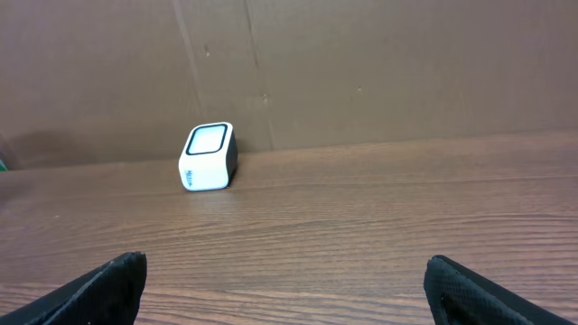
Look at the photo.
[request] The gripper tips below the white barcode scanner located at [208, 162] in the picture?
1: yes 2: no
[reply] 1
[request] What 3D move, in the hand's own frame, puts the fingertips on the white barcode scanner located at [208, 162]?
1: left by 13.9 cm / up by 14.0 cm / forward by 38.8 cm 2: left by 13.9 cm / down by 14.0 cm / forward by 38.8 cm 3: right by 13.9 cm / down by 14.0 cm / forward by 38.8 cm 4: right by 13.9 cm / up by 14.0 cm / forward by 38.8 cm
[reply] 2
